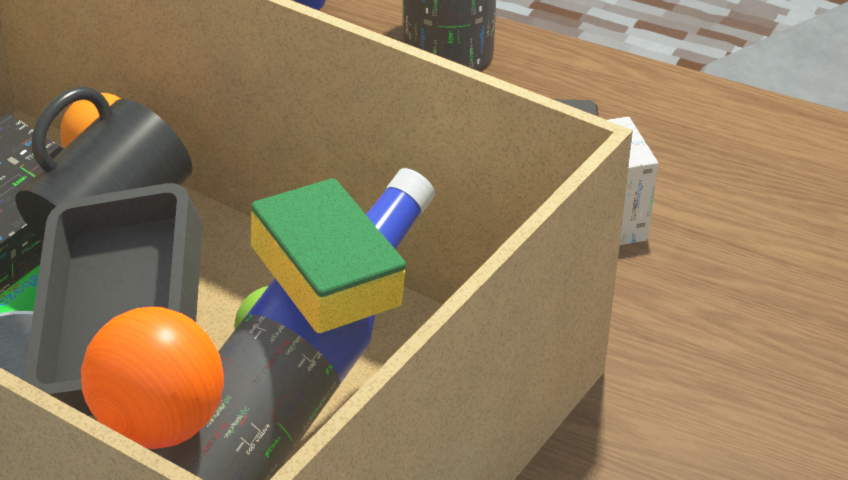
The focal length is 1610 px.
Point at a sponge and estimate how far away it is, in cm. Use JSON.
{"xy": [327, 254], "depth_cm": 98.8}
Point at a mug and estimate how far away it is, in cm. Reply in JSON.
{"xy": [100, 156], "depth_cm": 114.7}
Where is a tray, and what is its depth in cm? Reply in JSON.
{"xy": [108, 275], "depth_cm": 108.0}
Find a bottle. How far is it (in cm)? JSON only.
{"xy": [286, 366], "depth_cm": 99.7}
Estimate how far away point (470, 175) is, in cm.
114.3
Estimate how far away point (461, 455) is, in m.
1.002
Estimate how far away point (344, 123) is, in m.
1.190
